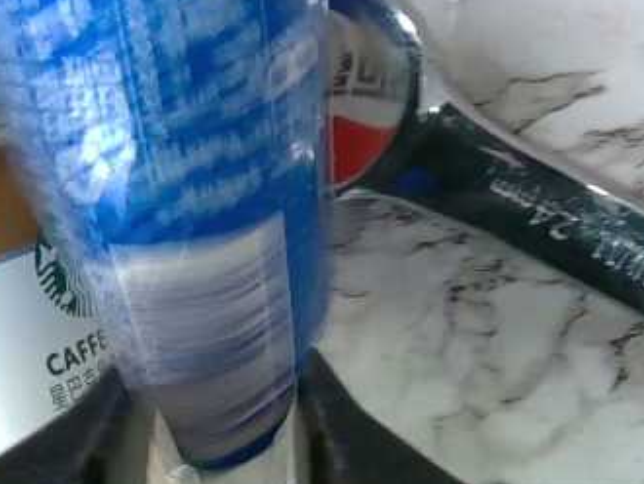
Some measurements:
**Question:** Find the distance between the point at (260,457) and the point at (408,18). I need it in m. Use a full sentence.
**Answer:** The vector from the point at (260,457) to the point at (408,18) has a length of 0.08 metres.

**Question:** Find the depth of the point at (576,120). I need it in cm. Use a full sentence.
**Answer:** The depth of the point at (576,120) is 14 centimetres.

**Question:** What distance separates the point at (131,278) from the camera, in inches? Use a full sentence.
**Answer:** In camera coordinates, the point at (131,278) has a depth of 4 inches.

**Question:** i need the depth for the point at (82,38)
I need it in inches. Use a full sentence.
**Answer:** From where the picture was taken, the point at (82,38) is about 4 inches away.

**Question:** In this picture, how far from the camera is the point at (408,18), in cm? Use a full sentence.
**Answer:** The estimated depth of the point at (408,18) from the camera is 14 centimetres.

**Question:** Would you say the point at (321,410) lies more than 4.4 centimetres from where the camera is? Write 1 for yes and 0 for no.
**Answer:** 1

